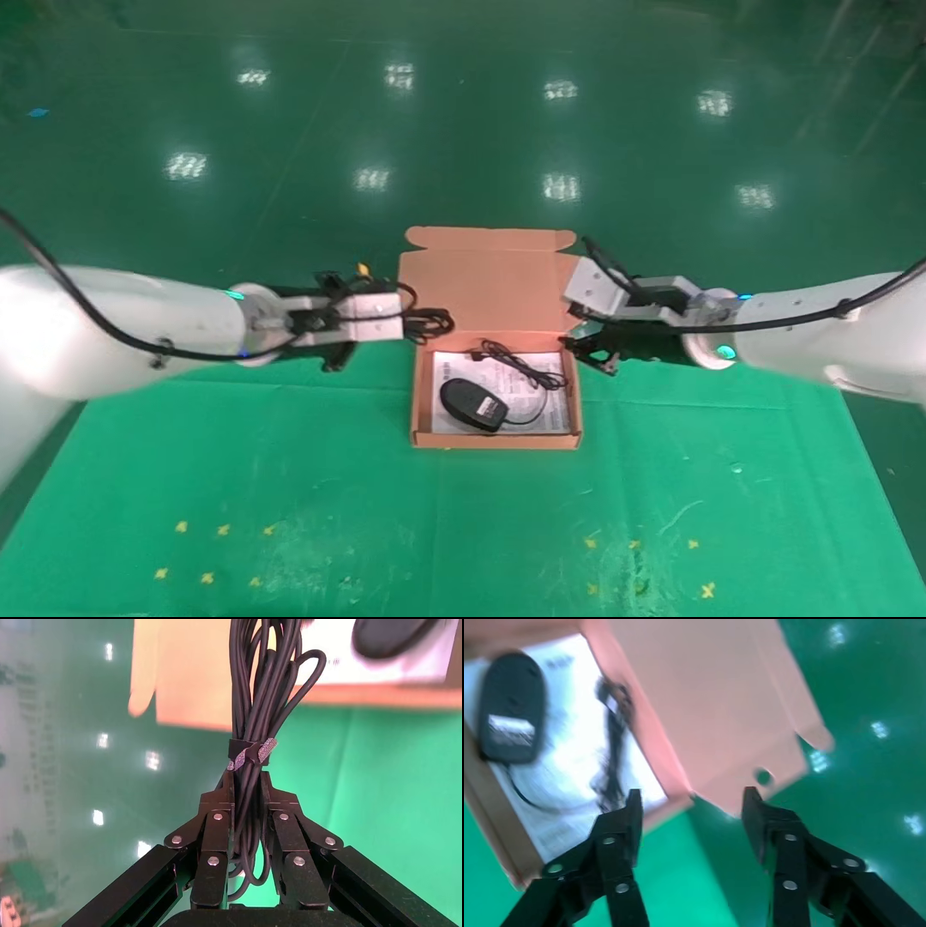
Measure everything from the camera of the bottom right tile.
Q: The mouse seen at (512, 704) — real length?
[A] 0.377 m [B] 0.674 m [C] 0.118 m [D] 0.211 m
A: C
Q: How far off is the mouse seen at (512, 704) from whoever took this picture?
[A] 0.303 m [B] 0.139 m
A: A
